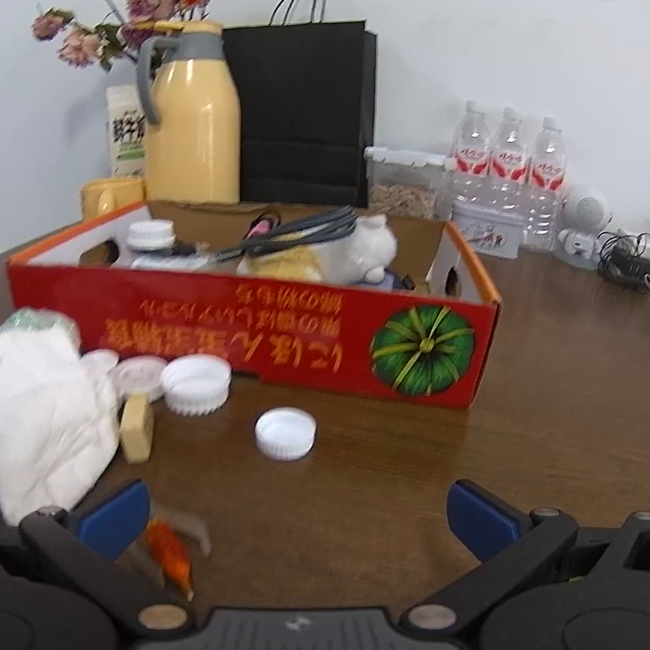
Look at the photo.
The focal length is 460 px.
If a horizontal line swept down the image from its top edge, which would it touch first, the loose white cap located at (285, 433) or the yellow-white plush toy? the yellow-white plush toy
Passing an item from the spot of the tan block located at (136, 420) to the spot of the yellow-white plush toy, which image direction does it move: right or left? right
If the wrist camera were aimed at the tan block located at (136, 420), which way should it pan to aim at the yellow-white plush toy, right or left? right
